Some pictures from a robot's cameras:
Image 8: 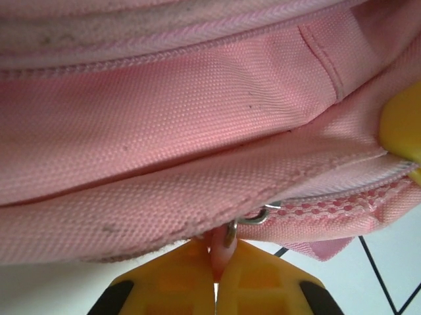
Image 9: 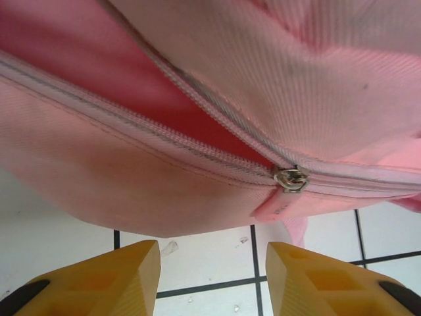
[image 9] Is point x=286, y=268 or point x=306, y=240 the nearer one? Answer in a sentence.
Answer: In the comparison between point x=286, y=268 and point x=306, y=240, the closer to the camera is point x=286, y=268.
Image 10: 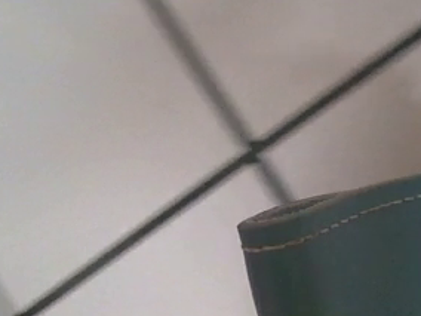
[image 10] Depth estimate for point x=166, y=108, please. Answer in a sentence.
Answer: Point x=166, y=108 appears at a camera distance of 17.9 centimeters.
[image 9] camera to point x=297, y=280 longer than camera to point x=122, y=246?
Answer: Nope
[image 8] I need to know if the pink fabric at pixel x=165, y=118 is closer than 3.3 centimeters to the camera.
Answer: Nope
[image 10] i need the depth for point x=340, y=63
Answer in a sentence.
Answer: The depth of point x=340, y=63 is 16.1 centimeters.
